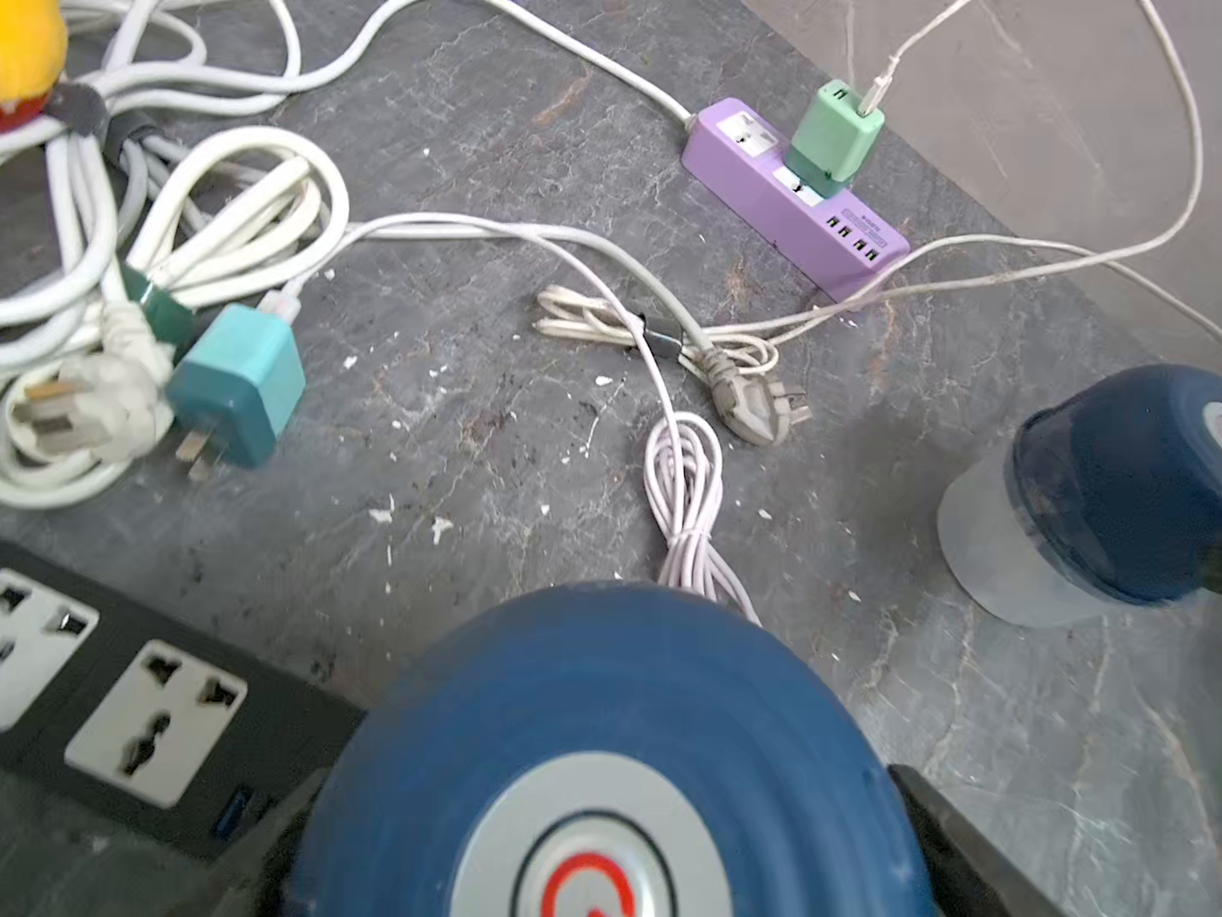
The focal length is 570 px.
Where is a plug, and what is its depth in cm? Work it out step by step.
Position in the image: (834, 136)
Opposite edges: (802, 119), (865, 159)
Apparent size = sqrt((865 - 802)^2 + (159 - 119)^2) = 75 px
Real size: about 4.4 cm
Depth = focal length * real size / apparent size = 570 * 4.4 / 75 = 33.4 cm
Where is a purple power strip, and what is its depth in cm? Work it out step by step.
Position in the image: (840, 243)
Opposite edges: (697, 117), (874, 274)
Apparent size = sqrt((874 - 697)^2 + (274 - 117)^2) = 237 px
Real size: about 14.6 cm
Depth = focal length * real size / apparent size = 570 * 14.6 / 237 = 35.1 cm
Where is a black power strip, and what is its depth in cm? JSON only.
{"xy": [289, 729], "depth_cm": 17.2}
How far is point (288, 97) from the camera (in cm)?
32.7
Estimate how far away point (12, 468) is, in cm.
20.3
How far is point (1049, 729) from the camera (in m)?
0.27
